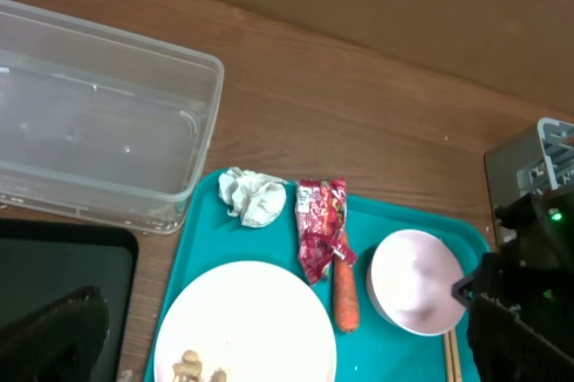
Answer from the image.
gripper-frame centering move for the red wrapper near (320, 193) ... 0.039 m right / 0.162 m down
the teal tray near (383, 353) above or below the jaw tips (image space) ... below
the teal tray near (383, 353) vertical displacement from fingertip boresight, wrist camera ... 0.310 m down
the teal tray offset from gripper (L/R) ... 0.110 m right
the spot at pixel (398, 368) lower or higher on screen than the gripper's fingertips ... lower
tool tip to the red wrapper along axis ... 0.346 m
